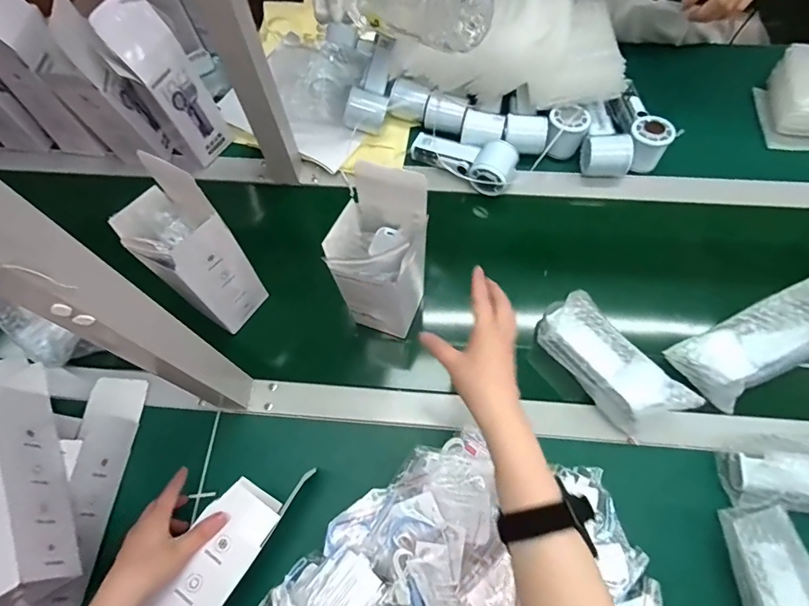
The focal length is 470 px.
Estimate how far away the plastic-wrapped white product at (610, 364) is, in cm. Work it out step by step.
Opposite edges: (569, 292), (697, 408)
Physical size ≈ 20.3 cm
Size in the image = sqrt((697 - 569)^2 + (408 - 292)^2) = 173 px
Depth = focal length * physical size / size in the image = 470 * 20.3 / 173 = 55.2 cm
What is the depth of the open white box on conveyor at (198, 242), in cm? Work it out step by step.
Opposite edges: (138, 151), (235, 333)
Physical size ≈ 24.0 cm
Size in the image = sqrt((235 - 138)^2 + (333 - 151)^2) = 206 px
Depth = focal length * physical size / size in the image = 470 * 24.0 / 206 = 54.8 cm
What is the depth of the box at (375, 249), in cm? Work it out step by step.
Opposite edges: (379, 165), (369, 328)
Physical size ≈ 17.9 cm
Size in the image = sqrt((379 - 369)^2 + (328 - 165)^2) = 163 px
Depth = focal length * physical size / size in the image = 470 * 17.9 / 163 = 51.6 cm
